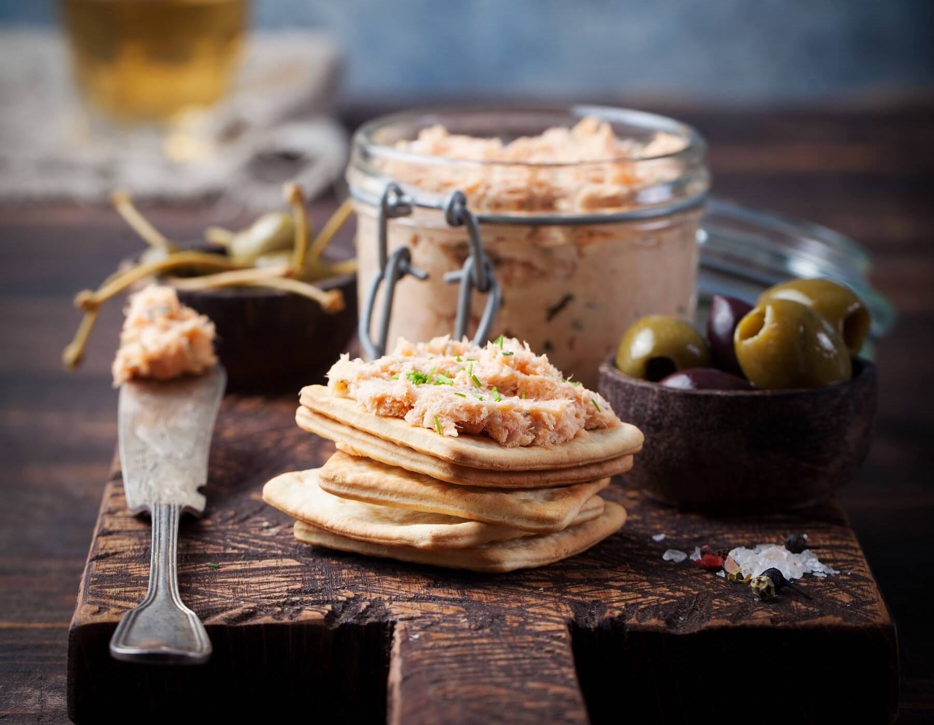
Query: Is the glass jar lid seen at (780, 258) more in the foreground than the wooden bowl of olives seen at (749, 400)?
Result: no
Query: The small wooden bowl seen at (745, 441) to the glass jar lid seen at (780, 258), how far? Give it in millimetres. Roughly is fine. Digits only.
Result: 127
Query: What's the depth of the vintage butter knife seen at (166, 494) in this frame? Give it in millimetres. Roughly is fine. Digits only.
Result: 407
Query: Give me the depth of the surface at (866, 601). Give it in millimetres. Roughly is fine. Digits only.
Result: 371
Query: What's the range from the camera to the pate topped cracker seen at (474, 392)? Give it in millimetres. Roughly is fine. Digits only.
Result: 378
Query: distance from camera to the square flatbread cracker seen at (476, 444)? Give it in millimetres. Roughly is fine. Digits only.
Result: 367
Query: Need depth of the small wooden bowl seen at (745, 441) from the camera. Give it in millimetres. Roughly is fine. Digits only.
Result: 405
